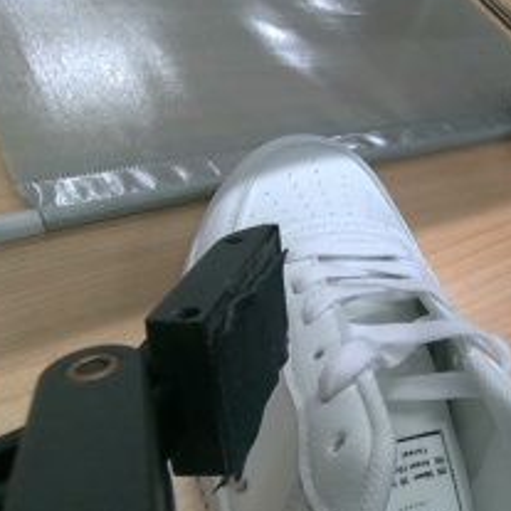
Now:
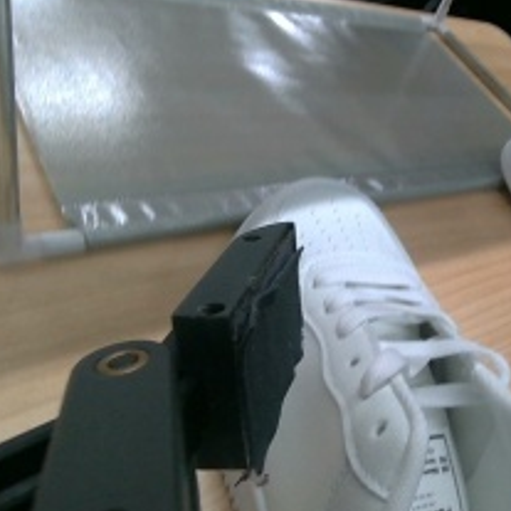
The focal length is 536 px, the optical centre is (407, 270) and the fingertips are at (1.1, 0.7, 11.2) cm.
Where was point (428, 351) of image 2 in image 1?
[413, 335]
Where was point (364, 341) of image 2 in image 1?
[331, 328]
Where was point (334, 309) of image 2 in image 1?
[302, 289]
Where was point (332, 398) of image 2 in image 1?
[291, 400]
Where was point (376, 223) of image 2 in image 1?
[366, 184]
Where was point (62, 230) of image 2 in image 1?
[18, 212]
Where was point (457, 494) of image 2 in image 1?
[458, 500]
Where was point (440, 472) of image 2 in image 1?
[435, 476]
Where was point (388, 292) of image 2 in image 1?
[372, 265]
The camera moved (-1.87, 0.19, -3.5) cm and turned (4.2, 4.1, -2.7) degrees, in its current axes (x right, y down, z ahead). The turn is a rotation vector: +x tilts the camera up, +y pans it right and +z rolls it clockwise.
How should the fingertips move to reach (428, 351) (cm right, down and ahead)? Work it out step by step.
Same point in image 1: (413, 335)
Lens distortion: small
Without the rotation = (413, 335) rotated by (-4.2, -4.1, 2.7) degrees = (370, 375)
Disparity in x = 370 − 428 = -58 px
Pixels from centre = 370 − 407 = -37 px
Depth = (focal length × move right − pixels from centre × move ahead) / disparity = (536 × (-1.87) − (-37) × (-3.5)) / (-58) = (-1002.32 − 129.5) / (-58) = -1131.82 / (-58) = 19.5 cm
Right of the camera = (x − centre x) × depth / focal length = (428 − 407) × 19.5 / 536 = 0.8 cm
Down from the camera = (y − centre y) × depth / focal length = (351 − 270) × 19.5 / 536 = 2.9 cm
From the fingertips = (right, down, depth) − fingertips = (0.8, 2.9, 19.5) − (1.1, 0.7, 11.2) = (-0.3, 2.2, 8.3) cm
Is that point where the fingertips would close? no
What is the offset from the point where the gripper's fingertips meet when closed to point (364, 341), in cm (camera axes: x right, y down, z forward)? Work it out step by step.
Same point in image 1: (331, 328)
Lens distortion: small
Without the rotation = (331, 328) rotated by (-4.2, -4.1, 2.7) degrees = (287, 365)
Disparity in x = 287 − 364 = -77 px
Pixels from centre = 287 − 407 = -120 px
Depth = (focal length × move right − pixels from centre × move ahead) / disparity = (536 × (-1.87) − (-120) × (-3.5)) / (-77) = (-1002.32 − 420) / (-77) = -1422.32 / (-77) = 18.5 cm
Right of the camera = (x − centre x) × depth / focal length = (364 − 407) × 18.5 / 536 = -1.5 cm
Down from the camera = (y − centre y) × depth / focal length = (341 − 270) × 18.5 / 536 = 2.5 cm
From the fingertips = (right, down, depth) − fingertips = (-1.5, 2.5, 18.5) − (1.1, 0.7, 11.2) = (-2.6, 1.8, 7.3) cm
Is that point where the fingertips would close? no
